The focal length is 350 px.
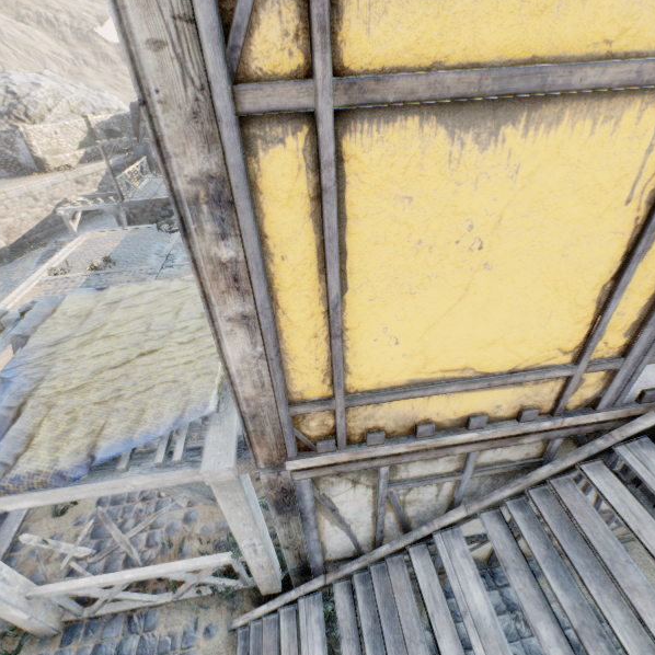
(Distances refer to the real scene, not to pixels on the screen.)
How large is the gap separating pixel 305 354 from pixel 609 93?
191 centimetres

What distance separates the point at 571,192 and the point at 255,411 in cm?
222

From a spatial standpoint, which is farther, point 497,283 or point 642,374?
point 642,374

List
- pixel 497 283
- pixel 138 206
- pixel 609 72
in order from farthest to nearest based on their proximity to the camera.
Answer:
pixel 138 206 → pixel 497 283 → pixel 609 72

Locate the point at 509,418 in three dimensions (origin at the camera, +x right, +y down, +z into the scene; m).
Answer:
(1.49, 0.75, 2.84)

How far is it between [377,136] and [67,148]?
1503 inches

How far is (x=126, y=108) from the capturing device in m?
38.1

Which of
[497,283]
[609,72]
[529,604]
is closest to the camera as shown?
[609,72]

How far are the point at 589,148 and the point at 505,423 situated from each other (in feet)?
6.64

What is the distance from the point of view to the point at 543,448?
10.2 feet

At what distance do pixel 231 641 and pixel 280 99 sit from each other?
5557 mm

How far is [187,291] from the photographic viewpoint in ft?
15.8

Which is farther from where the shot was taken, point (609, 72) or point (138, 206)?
point (138, 206)

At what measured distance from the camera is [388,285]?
1940 millimetres

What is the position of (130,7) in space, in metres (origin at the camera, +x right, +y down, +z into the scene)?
(-0.65, -1.06, 1.18)

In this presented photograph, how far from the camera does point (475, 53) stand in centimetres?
137

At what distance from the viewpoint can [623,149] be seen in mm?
1670

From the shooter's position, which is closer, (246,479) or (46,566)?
(246,479)

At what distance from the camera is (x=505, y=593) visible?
4429 millimetres

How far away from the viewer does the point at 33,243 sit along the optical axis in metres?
24.0

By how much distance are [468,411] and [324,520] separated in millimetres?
1760

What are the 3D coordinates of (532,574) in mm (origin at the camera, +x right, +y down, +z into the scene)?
(1681, 2020, 2830)

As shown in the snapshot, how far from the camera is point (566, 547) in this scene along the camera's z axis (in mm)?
2747
